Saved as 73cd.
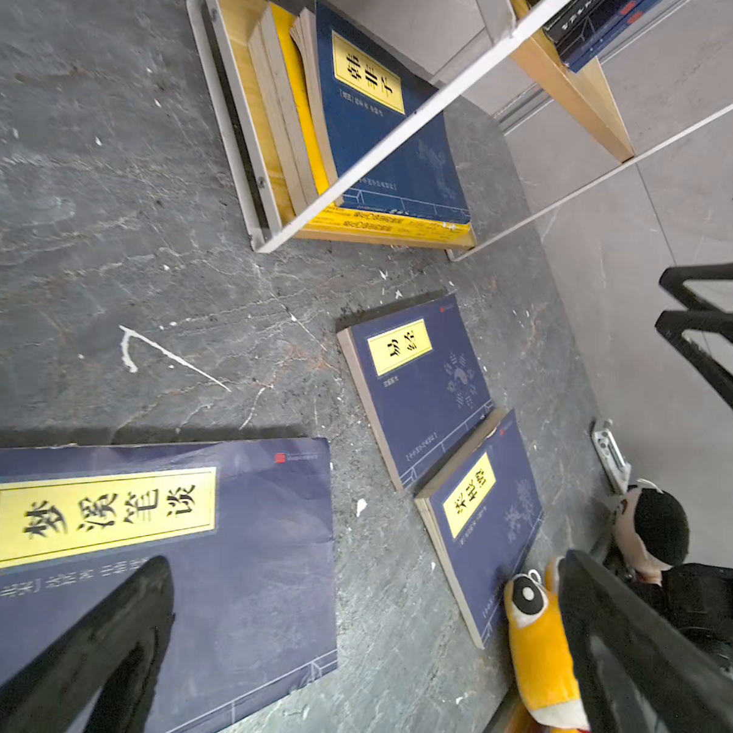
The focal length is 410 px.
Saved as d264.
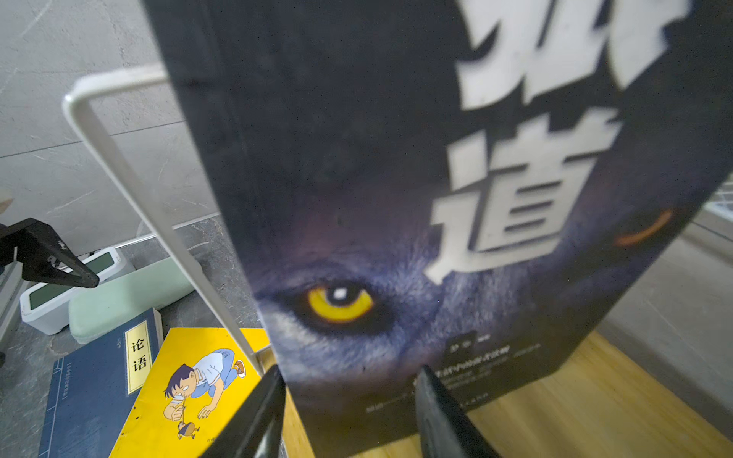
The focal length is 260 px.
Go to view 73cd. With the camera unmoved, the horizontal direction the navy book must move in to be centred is left.
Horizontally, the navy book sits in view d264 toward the left.
